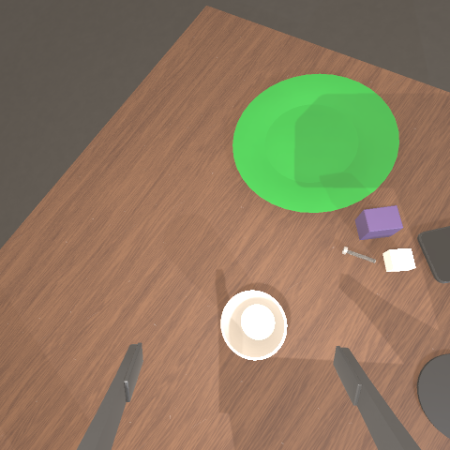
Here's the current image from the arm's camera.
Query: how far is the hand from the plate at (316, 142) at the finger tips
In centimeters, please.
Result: Close to 43 centimeters.
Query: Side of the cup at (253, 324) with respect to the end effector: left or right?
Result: It's right for the cup at (253, 324).
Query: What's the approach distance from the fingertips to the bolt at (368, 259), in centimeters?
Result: Around 27 centimeters to go.
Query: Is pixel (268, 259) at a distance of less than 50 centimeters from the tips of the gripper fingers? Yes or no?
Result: yes
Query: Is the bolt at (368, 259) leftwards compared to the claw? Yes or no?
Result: no
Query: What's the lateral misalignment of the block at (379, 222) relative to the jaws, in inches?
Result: I'd say 8 inches right.
